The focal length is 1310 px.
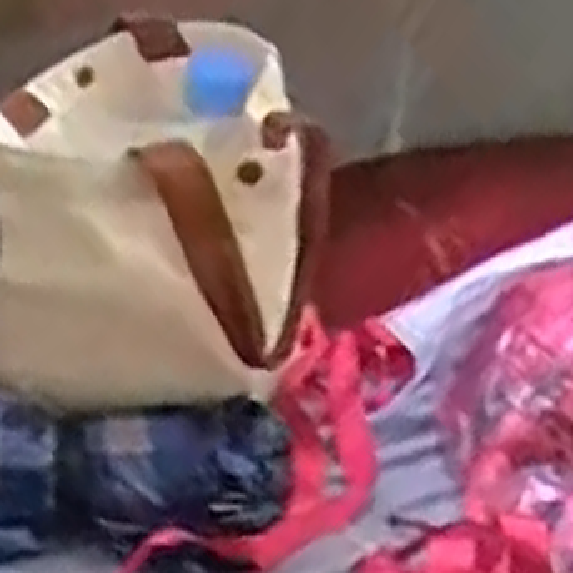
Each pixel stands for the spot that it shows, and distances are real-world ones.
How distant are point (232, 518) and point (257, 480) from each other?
0.89 inches

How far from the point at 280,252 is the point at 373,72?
1.204 feet

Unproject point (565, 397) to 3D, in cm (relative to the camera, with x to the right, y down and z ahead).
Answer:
(14.4, 5.8, 68.8)

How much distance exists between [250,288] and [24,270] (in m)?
0.109

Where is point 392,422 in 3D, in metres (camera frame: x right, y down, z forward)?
(0.059, 0.076, 0.736)

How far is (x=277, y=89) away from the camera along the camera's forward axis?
0.664 meters

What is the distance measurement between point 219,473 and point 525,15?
0.533 m

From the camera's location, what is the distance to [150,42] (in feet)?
2.368

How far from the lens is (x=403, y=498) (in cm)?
71.0

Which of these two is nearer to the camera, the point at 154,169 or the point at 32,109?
the point at 154,169

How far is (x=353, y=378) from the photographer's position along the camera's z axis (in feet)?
2.514

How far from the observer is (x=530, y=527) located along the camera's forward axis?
658 millimetres

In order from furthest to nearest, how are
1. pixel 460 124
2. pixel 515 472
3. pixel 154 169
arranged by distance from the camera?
pixel 460 124 → pixel 515 472 → pixel 154 169

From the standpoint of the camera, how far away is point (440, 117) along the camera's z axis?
3.388 feet

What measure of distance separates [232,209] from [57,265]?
0.090 meters

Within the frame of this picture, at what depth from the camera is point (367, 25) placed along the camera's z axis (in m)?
0.939

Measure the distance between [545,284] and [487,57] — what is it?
0.347m

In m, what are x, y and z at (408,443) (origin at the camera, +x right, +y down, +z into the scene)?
(0.069, 0.088, 0.739)

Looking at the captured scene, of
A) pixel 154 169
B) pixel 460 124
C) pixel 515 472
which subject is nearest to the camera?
pixel 154 169

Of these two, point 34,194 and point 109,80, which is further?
point 109,80

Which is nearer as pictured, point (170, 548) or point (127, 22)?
point (170, 548)

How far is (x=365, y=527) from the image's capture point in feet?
2.274

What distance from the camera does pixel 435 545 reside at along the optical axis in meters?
0.615
